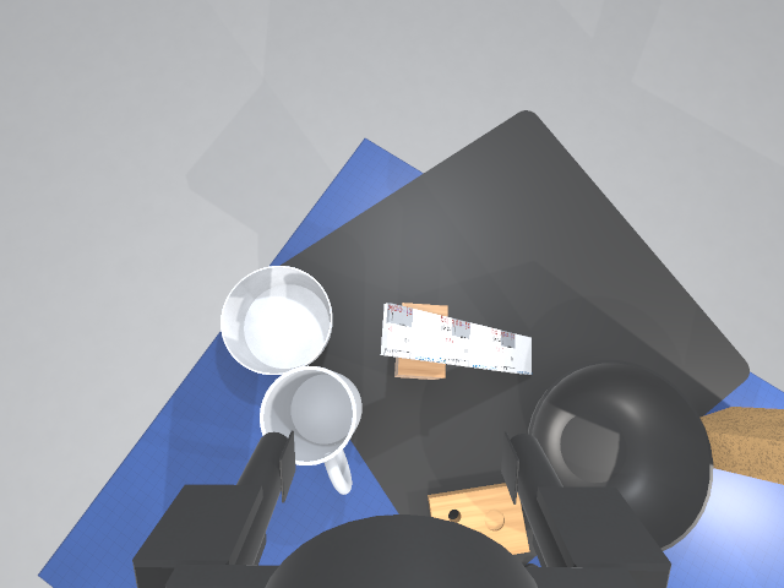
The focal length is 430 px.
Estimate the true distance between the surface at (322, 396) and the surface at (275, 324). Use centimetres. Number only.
9.4
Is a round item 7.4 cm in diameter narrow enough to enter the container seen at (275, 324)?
Yes.
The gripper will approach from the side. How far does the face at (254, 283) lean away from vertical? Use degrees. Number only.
7
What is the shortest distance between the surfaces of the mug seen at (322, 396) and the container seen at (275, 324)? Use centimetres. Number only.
0.5
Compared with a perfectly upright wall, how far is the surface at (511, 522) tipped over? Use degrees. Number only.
89
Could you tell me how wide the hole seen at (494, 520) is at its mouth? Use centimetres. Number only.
2.0
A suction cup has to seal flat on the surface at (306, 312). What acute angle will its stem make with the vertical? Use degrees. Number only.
0
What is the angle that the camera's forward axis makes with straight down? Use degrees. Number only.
12
